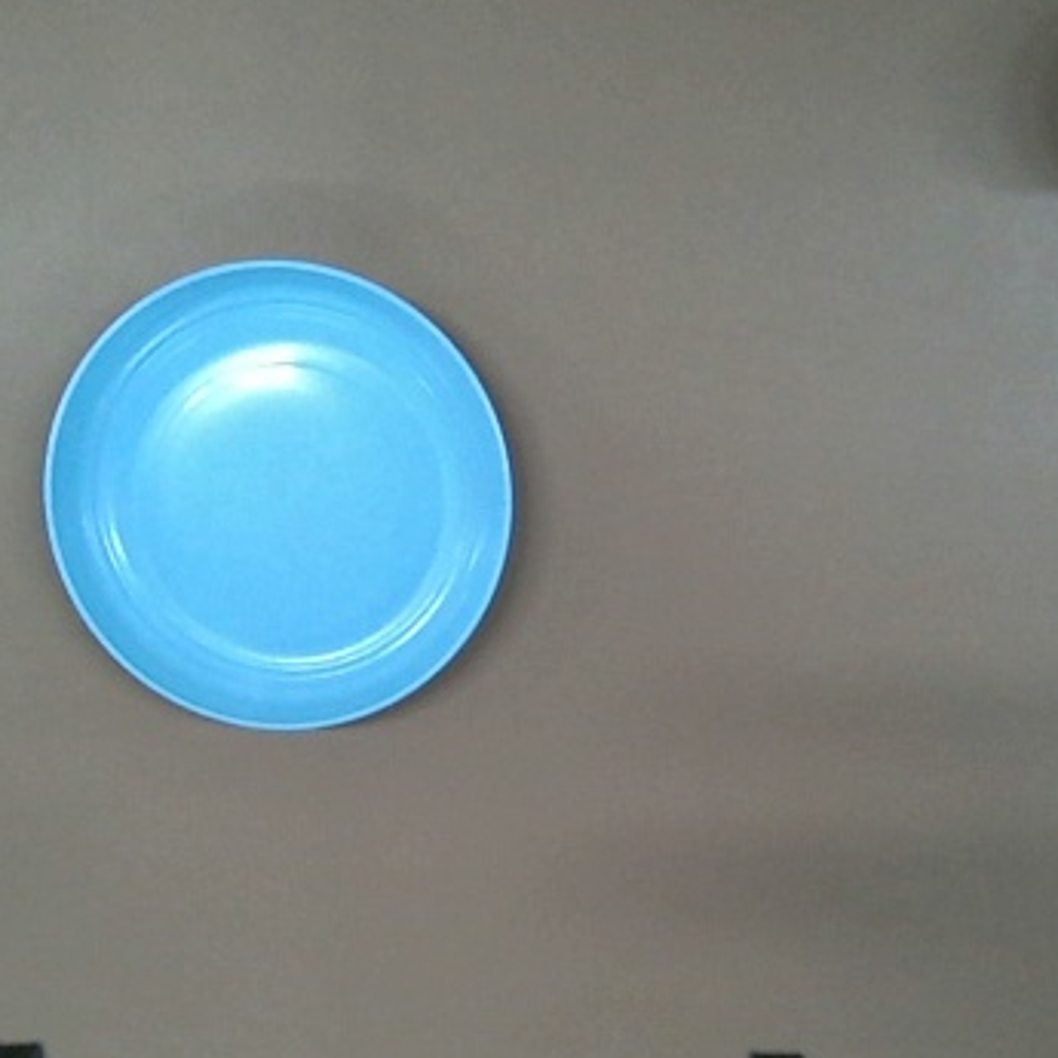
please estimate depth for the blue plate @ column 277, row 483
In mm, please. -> around 521 millimeters
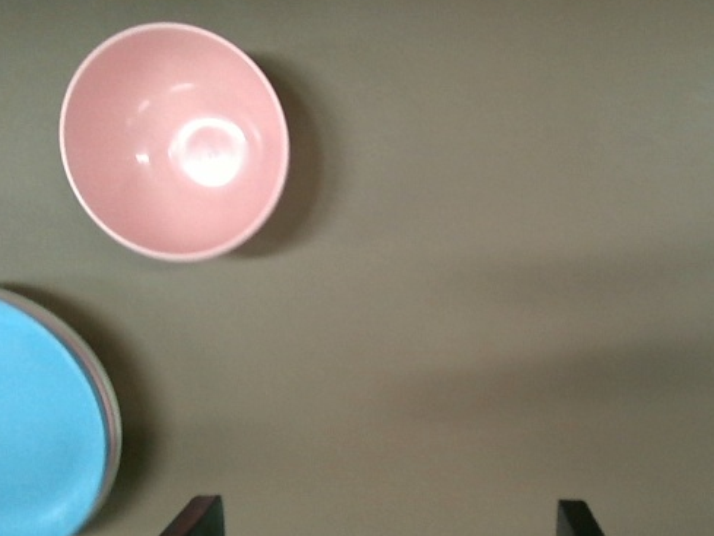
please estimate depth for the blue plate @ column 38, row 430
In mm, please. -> around 397 millimeters
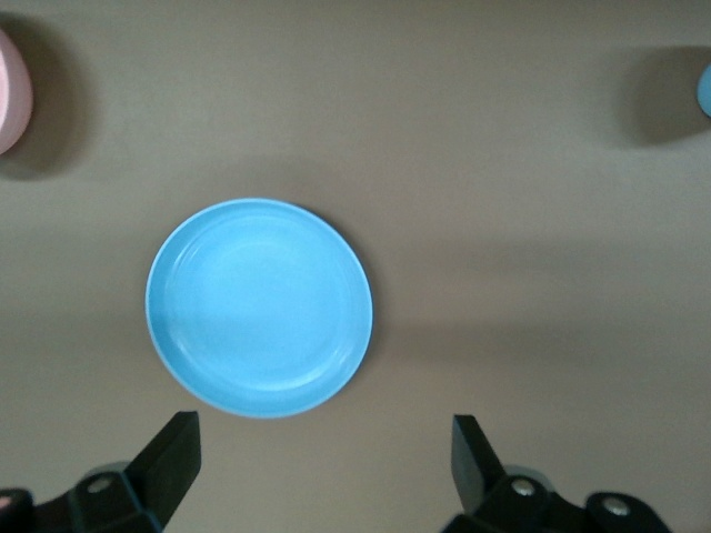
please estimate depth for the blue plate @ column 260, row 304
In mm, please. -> around 392 millimeters
